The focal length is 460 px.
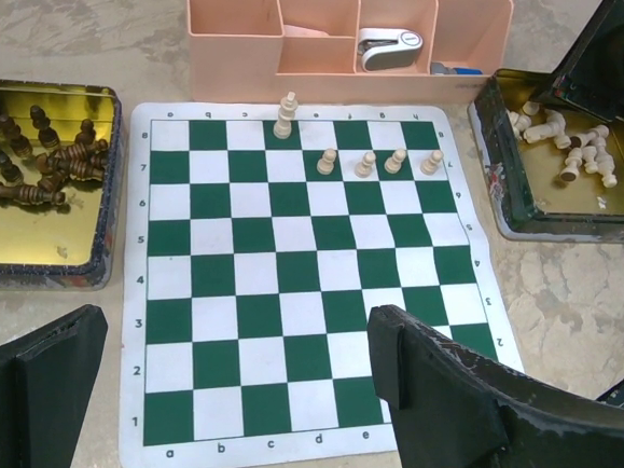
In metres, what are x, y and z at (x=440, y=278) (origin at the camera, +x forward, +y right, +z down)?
(0.434, 0.115, 0.041)

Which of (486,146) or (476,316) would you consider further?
(486,146)

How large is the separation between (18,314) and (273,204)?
0.232 m

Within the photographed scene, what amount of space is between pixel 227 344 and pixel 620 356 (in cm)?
35.2

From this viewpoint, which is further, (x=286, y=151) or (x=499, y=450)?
(x=286, y=151)

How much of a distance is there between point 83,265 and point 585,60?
446mm

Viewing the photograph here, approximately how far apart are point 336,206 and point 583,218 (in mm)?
219

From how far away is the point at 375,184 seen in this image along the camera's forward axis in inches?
18.26

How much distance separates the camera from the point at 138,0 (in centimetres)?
50.9

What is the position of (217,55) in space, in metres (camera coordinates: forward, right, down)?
(0.412, -0.086, -0.161)

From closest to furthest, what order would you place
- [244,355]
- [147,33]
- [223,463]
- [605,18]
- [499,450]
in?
1. [499,450]
2. [223,463]
3. [244,355]
4. [605,18]
5. [147,33]

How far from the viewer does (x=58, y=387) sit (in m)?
0.107

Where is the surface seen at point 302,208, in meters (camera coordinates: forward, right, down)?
(0.435, -0.010, -0.024)

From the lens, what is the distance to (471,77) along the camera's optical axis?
0.497 metres

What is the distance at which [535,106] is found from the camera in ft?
1.743

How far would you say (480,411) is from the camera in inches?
3.23

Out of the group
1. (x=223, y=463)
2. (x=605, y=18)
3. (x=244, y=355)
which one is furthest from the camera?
(x=605, y=18)

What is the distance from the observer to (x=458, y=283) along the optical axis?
436mm

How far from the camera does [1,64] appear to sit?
43.7 centimetres

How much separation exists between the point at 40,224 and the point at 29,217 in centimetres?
1.3

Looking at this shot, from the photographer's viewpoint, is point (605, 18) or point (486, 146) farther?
point (486, 146)

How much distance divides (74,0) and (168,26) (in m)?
0.110

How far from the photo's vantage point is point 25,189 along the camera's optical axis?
366 mm
